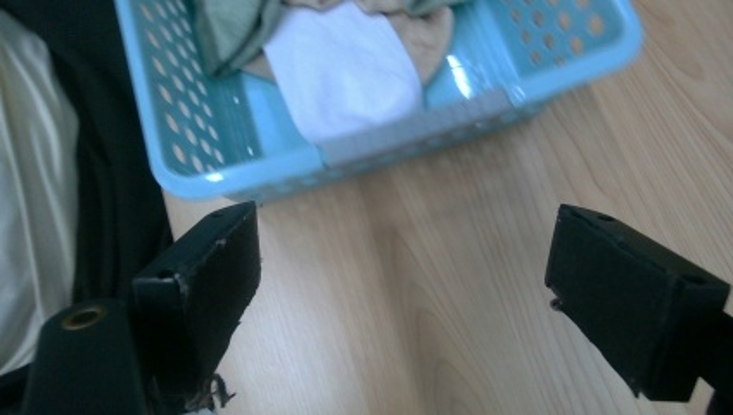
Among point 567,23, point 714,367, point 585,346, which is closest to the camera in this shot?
point 714,367

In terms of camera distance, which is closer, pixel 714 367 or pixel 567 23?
pixel 714 367

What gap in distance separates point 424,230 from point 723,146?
19.5cm

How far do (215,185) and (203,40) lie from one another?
139mm

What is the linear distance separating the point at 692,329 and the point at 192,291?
86 millimetres

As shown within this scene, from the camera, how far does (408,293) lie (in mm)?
217

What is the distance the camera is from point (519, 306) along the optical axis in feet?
0.70

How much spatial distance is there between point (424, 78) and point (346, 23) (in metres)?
0.06

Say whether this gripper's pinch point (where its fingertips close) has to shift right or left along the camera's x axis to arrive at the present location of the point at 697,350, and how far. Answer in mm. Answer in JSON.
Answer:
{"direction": "right", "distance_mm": 48}

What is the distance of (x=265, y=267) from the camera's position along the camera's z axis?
0.724 ft

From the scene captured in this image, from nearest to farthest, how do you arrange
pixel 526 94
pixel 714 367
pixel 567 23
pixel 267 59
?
pixel 714 367 < pixel 526 94 < pixel 567 23 < pixel 267 59

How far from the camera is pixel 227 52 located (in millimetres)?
225

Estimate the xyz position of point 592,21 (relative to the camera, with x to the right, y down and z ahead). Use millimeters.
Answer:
(106, -87, 174)

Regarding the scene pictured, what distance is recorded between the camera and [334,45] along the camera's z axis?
22.2cm

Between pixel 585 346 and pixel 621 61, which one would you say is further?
pixel 585 346

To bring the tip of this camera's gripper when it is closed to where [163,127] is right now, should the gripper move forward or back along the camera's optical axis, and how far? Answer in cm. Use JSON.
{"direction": "forward", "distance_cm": 4.7}

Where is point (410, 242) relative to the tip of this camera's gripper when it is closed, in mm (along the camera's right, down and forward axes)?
(18, 12, 110)

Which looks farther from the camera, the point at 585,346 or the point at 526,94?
the point at 585,346

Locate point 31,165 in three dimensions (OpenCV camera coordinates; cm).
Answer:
(-20.4, -2.7, 22.8)

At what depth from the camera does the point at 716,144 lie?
0.23 meters

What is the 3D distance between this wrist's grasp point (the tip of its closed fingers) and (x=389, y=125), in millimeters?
57

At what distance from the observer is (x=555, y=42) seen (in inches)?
7.93

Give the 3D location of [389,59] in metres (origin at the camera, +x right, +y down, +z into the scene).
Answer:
(0.015, -0.090, 0.226)

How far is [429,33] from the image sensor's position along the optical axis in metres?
0.24

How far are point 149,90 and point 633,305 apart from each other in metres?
0.18

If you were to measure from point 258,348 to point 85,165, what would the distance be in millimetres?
176

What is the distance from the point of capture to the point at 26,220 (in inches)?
8.53
